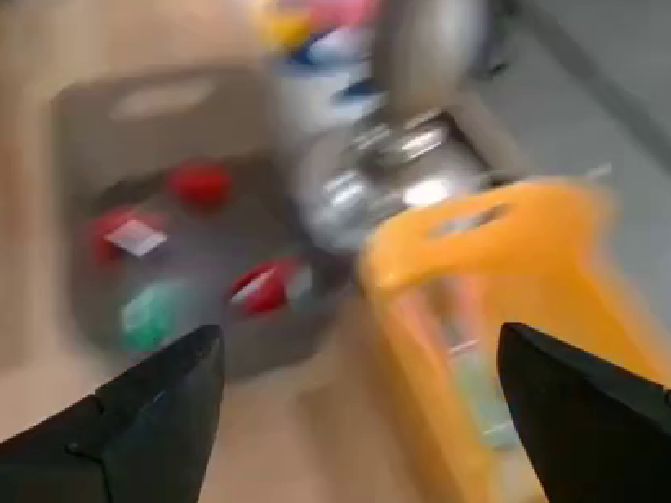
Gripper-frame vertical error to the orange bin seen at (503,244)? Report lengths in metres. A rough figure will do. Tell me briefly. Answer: It's 0.05 m down in the gripper's frame.
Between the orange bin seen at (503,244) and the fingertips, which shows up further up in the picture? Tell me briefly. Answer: The orange bin seen at (503,244) is further up in the picture.
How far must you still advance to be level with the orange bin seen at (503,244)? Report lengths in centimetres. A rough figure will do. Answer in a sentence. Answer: The approach-axis offset between the TCP and the orange bin seen at (503,244) is 21 cm.
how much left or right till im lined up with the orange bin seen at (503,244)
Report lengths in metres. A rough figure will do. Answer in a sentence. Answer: The left/right displacement of the orange bin seen at (503,244) relative to the tool tip is 0.10 m right.
